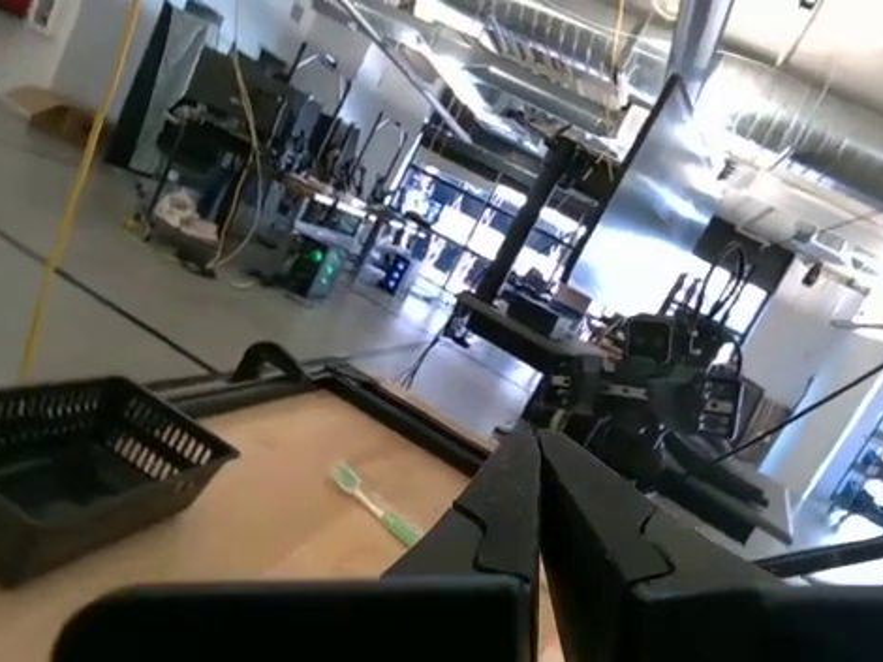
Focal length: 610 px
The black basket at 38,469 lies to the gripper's left.
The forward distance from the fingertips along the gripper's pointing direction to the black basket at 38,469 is 23 centimetres.
